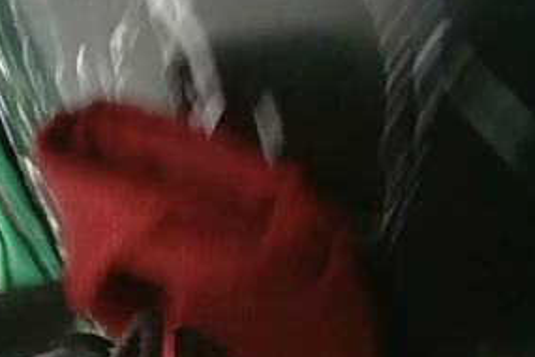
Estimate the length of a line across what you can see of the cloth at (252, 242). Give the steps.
True size ≈ 3.0 cm
Edge pixels: (200, 332), (296, 168)
Size in pixels = √((296 - 200)² + (332 - 168)²) = 190 px
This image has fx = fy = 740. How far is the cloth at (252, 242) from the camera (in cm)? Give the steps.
Distance from the camera = focal length × true size / size in pixels = 740 × 3.0 / 190 = 11.7 cm
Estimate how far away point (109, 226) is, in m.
0.13
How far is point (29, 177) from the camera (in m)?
0.38
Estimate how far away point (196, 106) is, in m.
0.14
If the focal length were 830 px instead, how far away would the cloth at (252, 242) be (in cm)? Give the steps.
Distance from the camera = focal length × true size / size in pixels = 830 × 3.0 / 190 = 13.1 cm
